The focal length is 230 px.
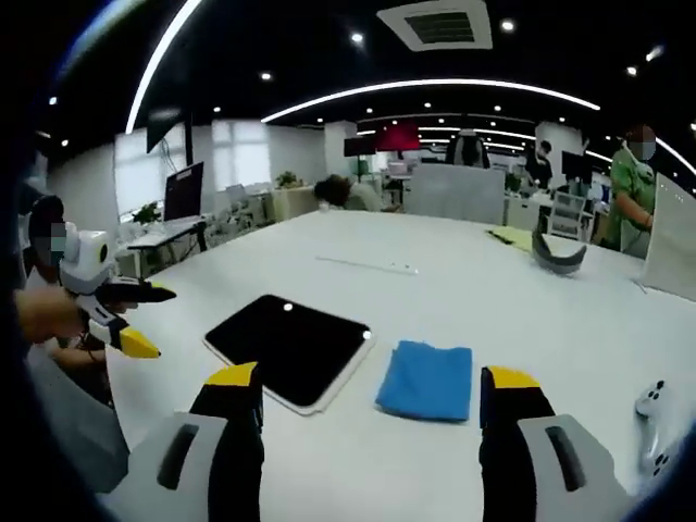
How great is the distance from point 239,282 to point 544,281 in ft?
2.297

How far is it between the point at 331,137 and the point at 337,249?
226.95 inches

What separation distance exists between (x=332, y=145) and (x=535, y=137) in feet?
17.037

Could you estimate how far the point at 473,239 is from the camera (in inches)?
26.54

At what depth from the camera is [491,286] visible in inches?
15.78

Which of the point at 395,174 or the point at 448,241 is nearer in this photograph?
the point at 448,241

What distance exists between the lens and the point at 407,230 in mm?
789

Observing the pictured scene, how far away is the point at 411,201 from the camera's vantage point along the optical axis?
1071mm

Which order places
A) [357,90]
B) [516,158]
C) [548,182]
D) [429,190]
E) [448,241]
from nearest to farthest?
[448,241] → [429,190] → [548,182] → [357,90] → [516,158]

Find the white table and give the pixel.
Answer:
(566, 326)

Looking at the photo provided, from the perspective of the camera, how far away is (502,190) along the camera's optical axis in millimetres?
842

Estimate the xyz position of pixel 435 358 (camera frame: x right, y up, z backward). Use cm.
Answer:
(8.6, -10.6, -23.9)

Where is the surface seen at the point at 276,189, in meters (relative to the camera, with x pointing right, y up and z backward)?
(-1.440, 1.318, -3.570)

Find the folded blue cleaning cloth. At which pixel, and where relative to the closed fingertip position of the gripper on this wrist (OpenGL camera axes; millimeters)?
[426, 380], offset (59, -66, -87)

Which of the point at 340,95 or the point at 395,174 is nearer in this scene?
the point at 395,174

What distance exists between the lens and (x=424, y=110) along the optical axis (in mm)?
4380

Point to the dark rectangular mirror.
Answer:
[289, 346]

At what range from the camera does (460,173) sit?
92.4cm

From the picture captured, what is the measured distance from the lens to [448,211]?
988 millimetres
